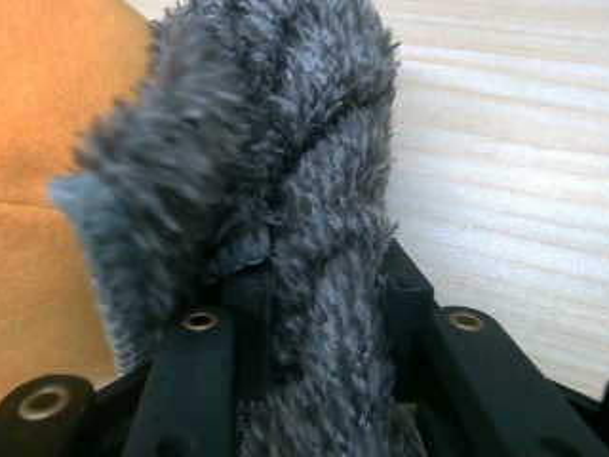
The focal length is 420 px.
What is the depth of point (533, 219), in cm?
12.6
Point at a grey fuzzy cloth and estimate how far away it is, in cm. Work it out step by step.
Position in the image: (231, 181)
Edge pixels: (81, 239), (391, 223)
Apparent size = sqrt((391 - 81)^2 + (239 - 223)^2) = 310 px
Physical size: about 5.8 cm
Distance = focal length * physical size / apparent size = 420 * 5.8 / 310 = 7.9 cm
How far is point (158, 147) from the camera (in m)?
0.071
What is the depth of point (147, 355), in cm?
8.1
